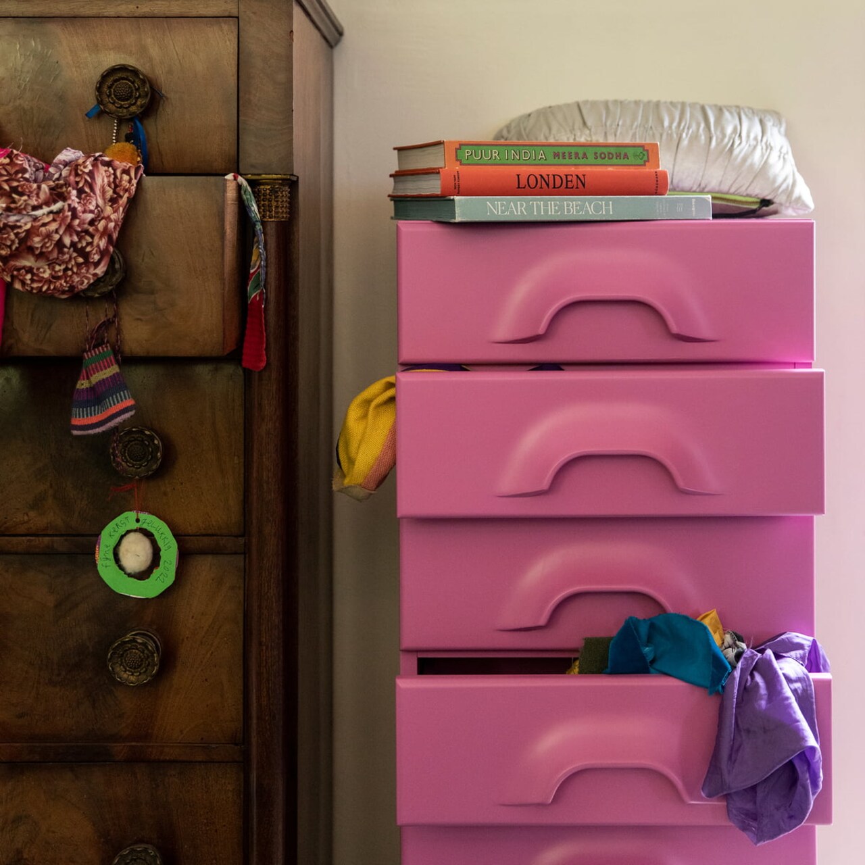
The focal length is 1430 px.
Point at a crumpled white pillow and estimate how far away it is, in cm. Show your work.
Pixel: (686, 144)
Edge pixels: (515, 117), (800, 175)
Apparent size = √((800 - 515)² + (175 - 117)²) = 291 px
Actual size ≈ 31.9 cm
Depth = focal length × actual size / apparent size = 1430 × 31.9 / 291 = 156.8 cm
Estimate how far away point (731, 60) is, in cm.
171.1
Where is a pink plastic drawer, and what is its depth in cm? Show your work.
Pixel: (565, 749)
Edge pixels: (396, 746), (828, 753)
Apparent size = √((828 - 396)² + (753 - 746)²) = 432 px
Actual size ≈ 38.8 cm
Depth = focal length × actual size / apparent size = 1430 × 38.8 / 432 = 128.4 cm
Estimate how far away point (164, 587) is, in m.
1.35
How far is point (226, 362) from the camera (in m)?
1.37
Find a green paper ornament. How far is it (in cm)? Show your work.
Pixel: (119, 574)
Edge pixels: (123, 513), (151, 597)
Apparent size = √((151 - 123)² + (597 - 513)²) = 89 px
Actual size ≈ 8.3 cm
Depth = focal length × actual size / apparent size = 1430 × 8.3 / 89 = 133.4 cm
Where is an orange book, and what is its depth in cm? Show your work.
Pixel: (530, 181)
Edge pixels: (395, 181), (668, 181)
Apparent size = 668 - 395 = 273 px
Actual size ≈ 25.6 cm
Depth = focal length × actual size / apparent size = 1430 × 25.6 / 273 = 134.1 cm
